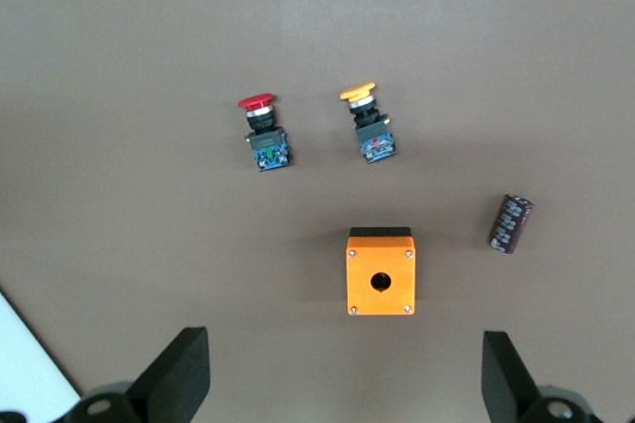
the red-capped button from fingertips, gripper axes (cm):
10.8 to the left, 9.5 up, 32.8 forward
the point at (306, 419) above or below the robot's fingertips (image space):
below
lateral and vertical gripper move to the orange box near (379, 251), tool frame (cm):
1.3 to the right, 5.9 down
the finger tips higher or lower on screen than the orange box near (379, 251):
lower
